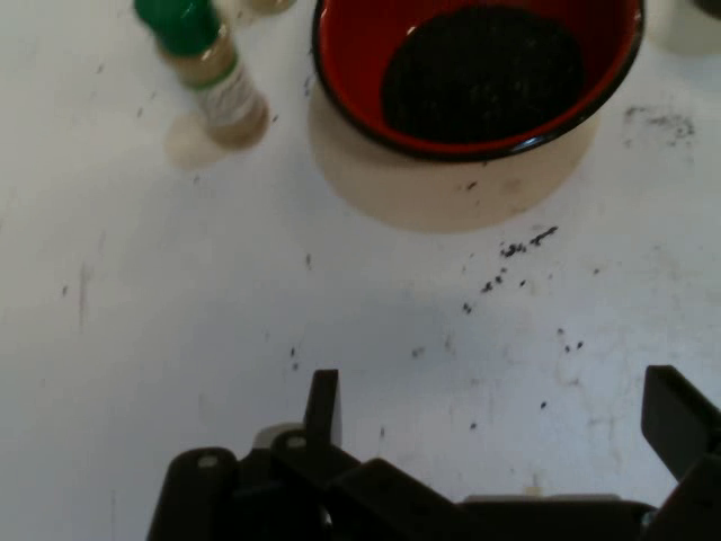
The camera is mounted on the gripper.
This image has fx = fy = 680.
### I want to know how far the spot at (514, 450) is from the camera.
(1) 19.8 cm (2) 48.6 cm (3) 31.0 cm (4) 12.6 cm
(3) 31.0 cm

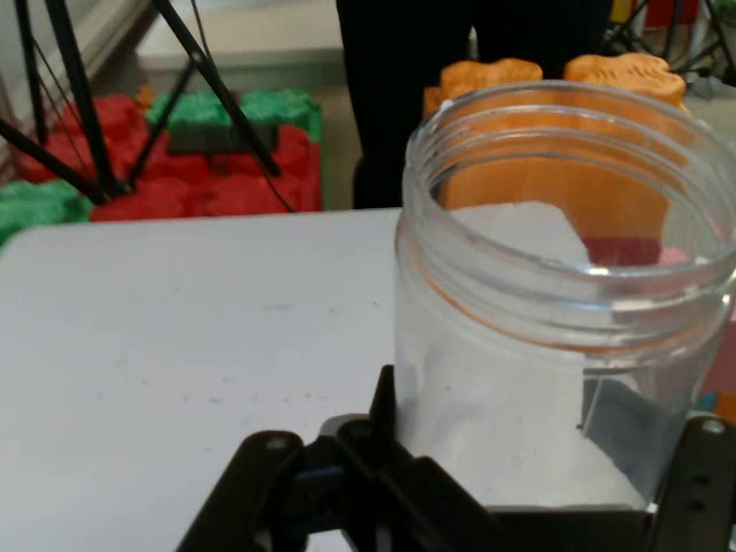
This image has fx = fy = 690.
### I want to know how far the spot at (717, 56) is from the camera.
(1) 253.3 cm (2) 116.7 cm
(1) 253.3 cm

